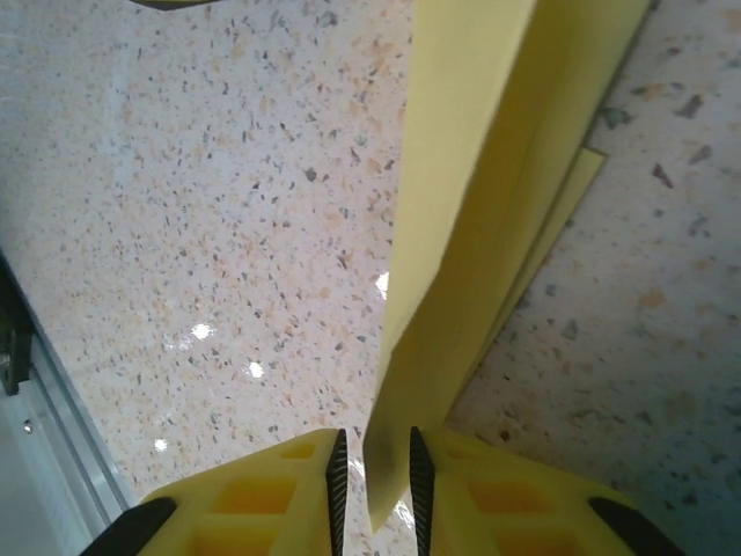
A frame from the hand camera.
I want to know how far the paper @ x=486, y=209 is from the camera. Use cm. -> ~8 cm
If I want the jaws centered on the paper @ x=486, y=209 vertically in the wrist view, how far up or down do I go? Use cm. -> Up by 5 cm
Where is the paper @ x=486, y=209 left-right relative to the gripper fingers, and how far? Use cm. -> Right by 2 cm
